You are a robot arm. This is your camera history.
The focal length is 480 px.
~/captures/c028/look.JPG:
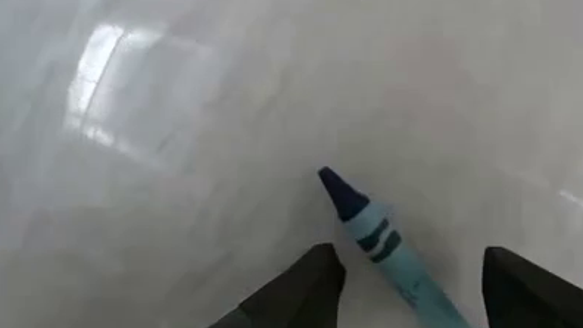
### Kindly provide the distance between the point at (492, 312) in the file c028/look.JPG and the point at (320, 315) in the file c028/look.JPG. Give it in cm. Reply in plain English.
About 3.7 centimeters apart.

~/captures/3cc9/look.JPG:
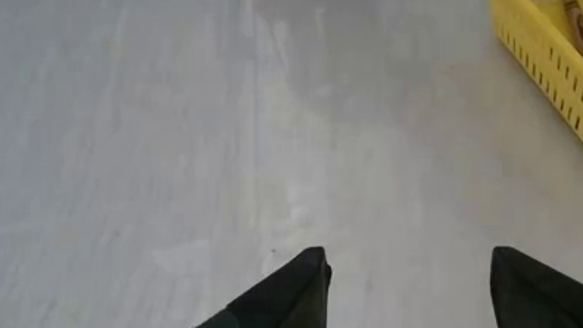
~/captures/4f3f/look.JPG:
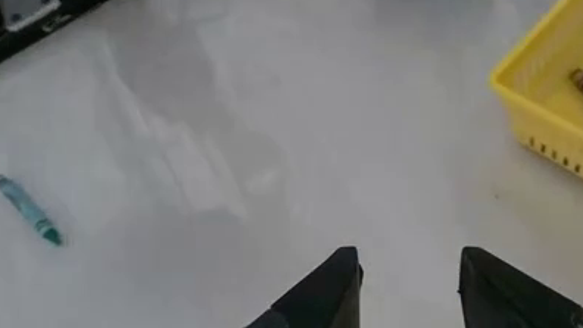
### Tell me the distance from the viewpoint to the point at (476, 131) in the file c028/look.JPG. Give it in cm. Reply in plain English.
Maybe 10.7 centimeters.

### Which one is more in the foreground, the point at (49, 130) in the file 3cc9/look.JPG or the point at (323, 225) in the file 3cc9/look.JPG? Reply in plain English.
The nearer one is the point at (323, 225) in the file 3cc9/look.JPG.

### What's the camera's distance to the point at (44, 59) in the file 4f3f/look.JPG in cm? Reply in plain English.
About 47.3 centimeters.

